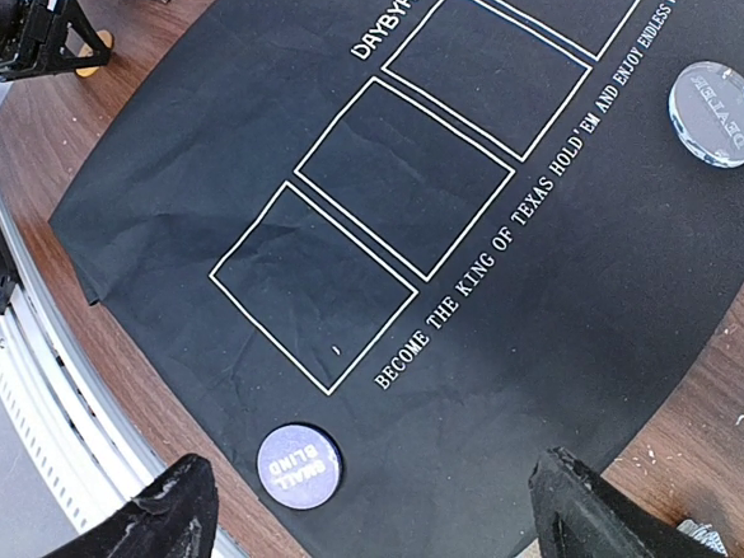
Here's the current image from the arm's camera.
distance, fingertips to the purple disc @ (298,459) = 5.3 in.
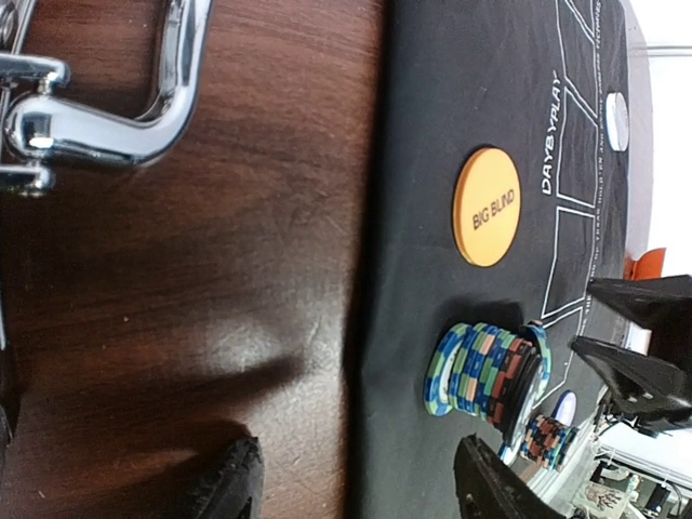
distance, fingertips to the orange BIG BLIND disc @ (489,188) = 4.2 in.
